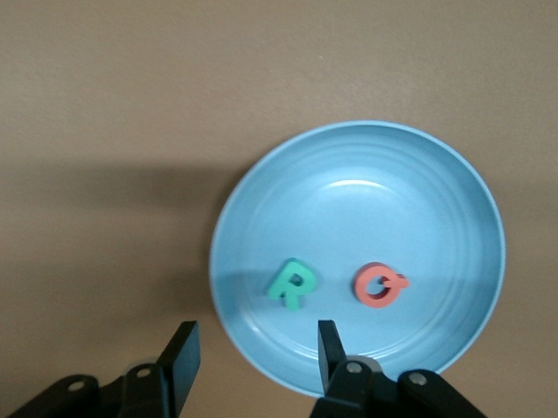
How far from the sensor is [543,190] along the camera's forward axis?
244 mm

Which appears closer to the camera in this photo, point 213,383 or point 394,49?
point 394,49

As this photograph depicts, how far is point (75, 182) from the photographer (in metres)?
0.236

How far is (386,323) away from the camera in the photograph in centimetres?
25.6

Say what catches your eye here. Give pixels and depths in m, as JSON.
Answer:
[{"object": "red G-like letter", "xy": [378, 285], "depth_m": 0.248}, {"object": "blue plate", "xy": [367, 192], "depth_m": 0.239}]

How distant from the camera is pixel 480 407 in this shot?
0.277 m

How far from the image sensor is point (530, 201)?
0.245 meters

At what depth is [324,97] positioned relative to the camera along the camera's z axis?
0.229 meters

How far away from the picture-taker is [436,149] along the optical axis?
21.7cm

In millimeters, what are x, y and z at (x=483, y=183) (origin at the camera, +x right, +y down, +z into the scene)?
(130, -16, 216)

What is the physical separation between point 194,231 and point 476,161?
0.205m

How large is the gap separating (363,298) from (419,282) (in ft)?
0.145

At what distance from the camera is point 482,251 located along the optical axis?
0.234m

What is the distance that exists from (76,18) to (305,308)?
0.248 meters

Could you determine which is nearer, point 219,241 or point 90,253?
point 219,241

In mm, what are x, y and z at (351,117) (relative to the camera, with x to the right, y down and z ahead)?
(49, -62, 232)

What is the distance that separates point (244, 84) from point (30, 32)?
0.456 feet

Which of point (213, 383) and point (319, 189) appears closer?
point (319, 189)
